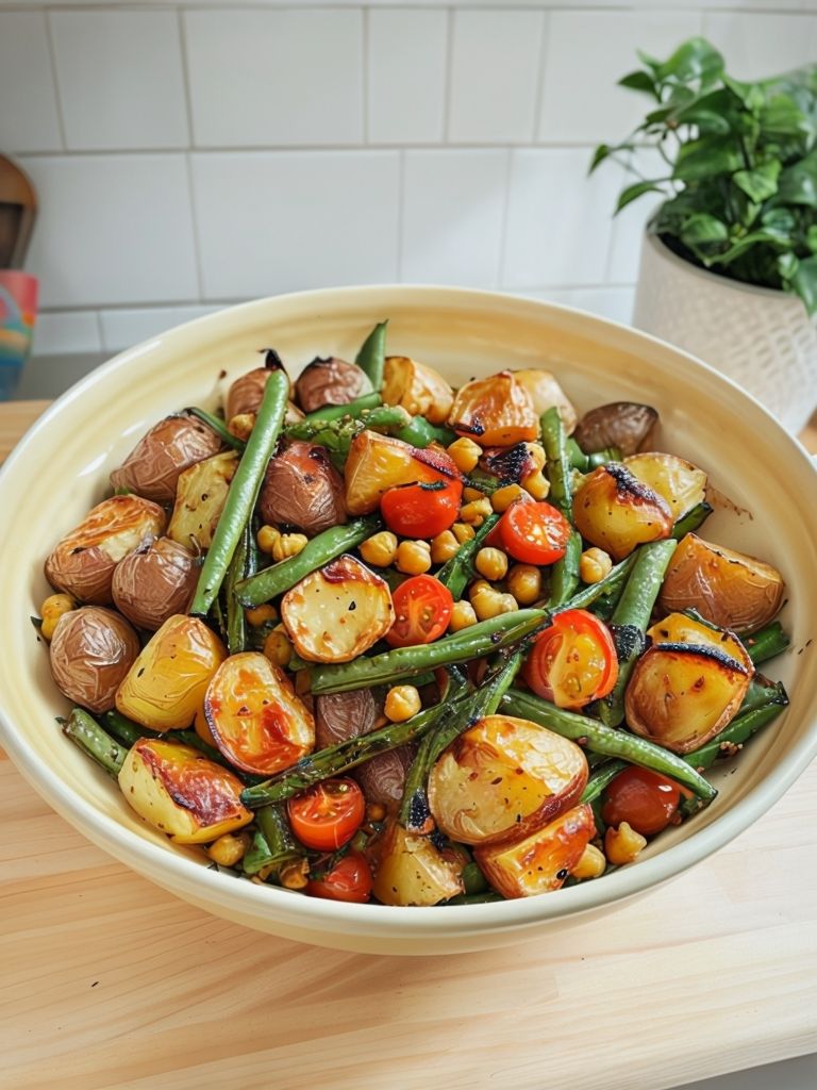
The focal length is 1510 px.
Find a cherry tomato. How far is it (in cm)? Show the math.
Location: (573, 661)
Edges: (553, 702), (594, 617)
Span in the image = √((594 − 553)² + (702 − 617)²) = 94 px
Actual span ≈ 3.1 cm
Distance = focal length × actual span ÷ span in the image = 1510 × 3.1 ÷ 94 = 49.8 cm
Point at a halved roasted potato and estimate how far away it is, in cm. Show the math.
Location: (504, 780)
Edges: (429, 806), (583, 754)
Span in the image = √((583 − 429)² + (806 − 754)²) = 163 px
Actual span ≈ 5.0 cm
Distance = focal length × actual span ÷ span in the image = 1510 × 5.0 ÷ 163 = 46.3 cm
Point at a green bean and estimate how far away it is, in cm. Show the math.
Location: (243, 493)
Edges: (197, 615), (282, 370)
Span in the image = √((282 − 197)² + (615 − 370)²) = 259 px
Actual span ≈ 9.0 cm
Distance = focal length × actual span ÷ span in the image = 1510 × 9.0 ÷ 259 = 52.5 cm
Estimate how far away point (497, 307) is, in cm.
62.4
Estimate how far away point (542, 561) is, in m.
0.525
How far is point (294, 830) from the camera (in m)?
0.476
